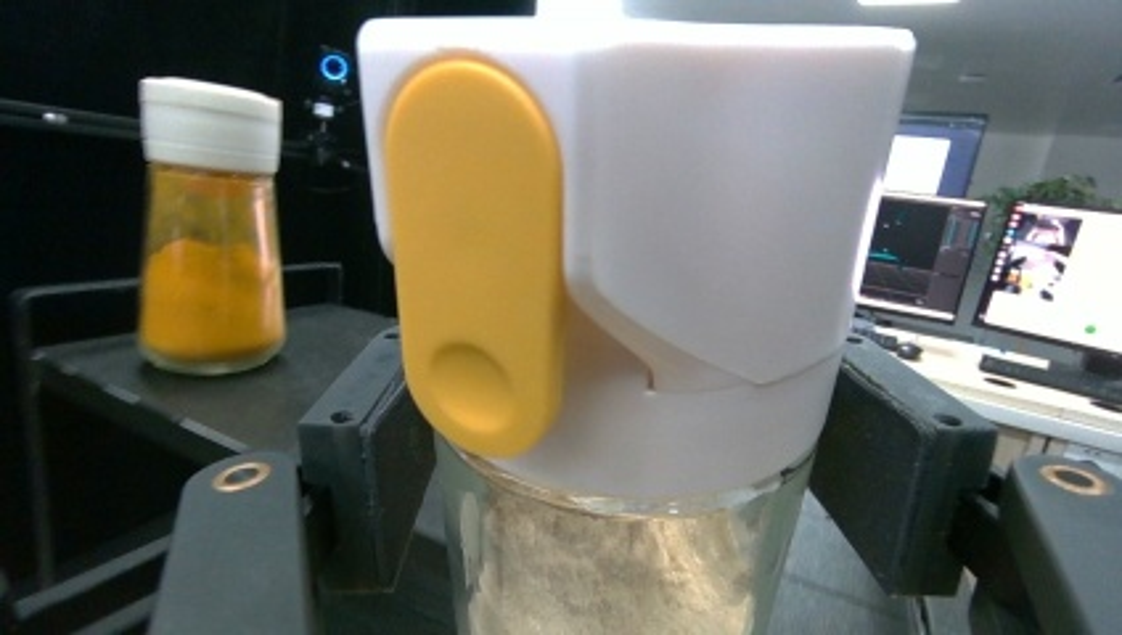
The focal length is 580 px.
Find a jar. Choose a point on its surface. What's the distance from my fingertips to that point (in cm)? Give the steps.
Where the fingertips would meet: pixel (606, 351), depth ~ 11.2 cm
Jar: pixel (213, 284), depth ~ 25.4 cm
Ahead = object depth - fingertip depth = 25.4 - 11.2 = 14.2 cm
Right of the fingertips ~ -16.3 cm
Down from the fingertips ~ -2.1 cm
Total distance = sqrt(ahead**2 + right**2 + down**2) = sqrt(14.2**2 + (-16.3)**2 + (-2.1)**2) = 21.7 cm
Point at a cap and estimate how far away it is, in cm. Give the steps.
Location: (207, 123)
Edges: (203, 168), (214, 86)
Apparent span = sqrt((214 - 203)**2 + (168 - 86)**2) = 83 px
Real span ~ 3.5 cm
Depth = focal length * real span / apparent span = 580 * 3.5 / 83 = 24.5 cm
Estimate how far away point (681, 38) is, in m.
0.046
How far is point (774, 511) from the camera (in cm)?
7.5
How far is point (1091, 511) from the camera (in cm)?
6.0
